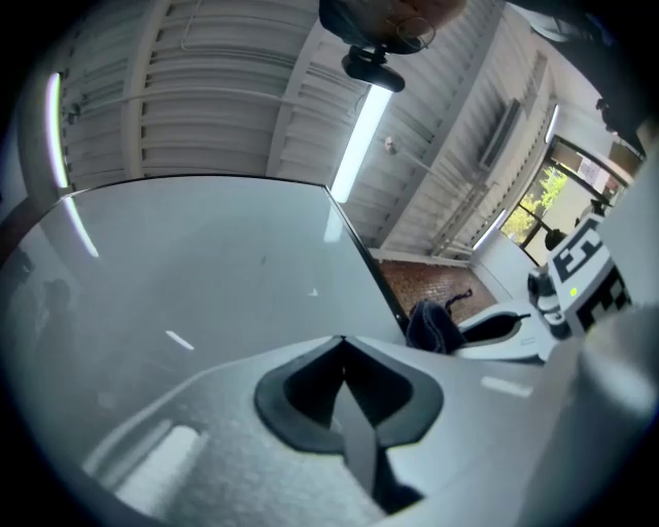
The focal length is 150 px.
**At what distance from the camera does the spot at pixel <365, 126> appear?
(A) 0.28 metres (B) 0.50 metres (C) 0.90 metres**
(C)

**Camera distance of the spot at pixel <466, 301>?
(A) 3.48 metres (B) 2.12 metres**
(B)

**In this picture, how far from the camera is the spot at pixel <431, 311>?
(A) 0.07 metres (B) 0.04 metres (C) 0.02 metres (D) 0.12 metres**
(D)

